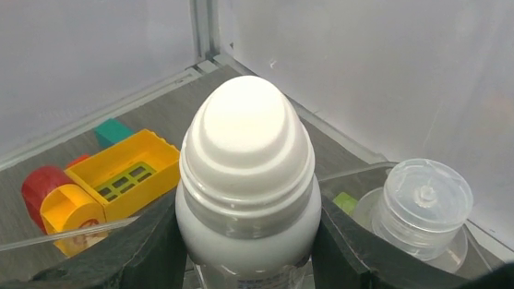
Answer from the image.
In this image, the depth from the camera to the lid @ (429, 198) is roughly 126 mm.
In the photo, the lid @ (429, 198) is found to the right of the gripper.
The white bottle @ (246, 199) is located 46 mm from the end effector's fingertips.
